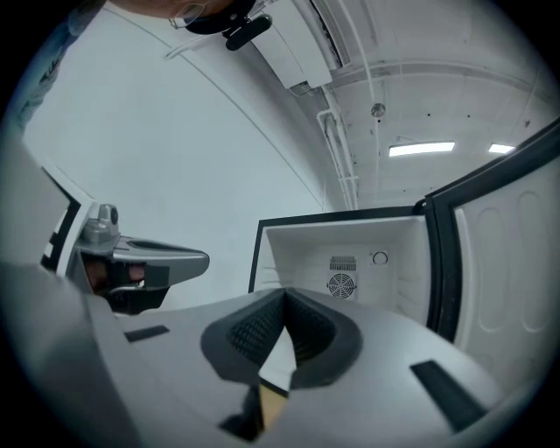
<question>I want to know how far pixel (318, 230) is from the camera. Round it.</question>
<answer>31 cm</answer>
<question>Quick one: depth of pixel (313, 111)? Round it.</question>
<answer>179 cm</answer>
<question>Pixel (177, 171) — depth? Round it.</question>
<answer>49 cm</answer>
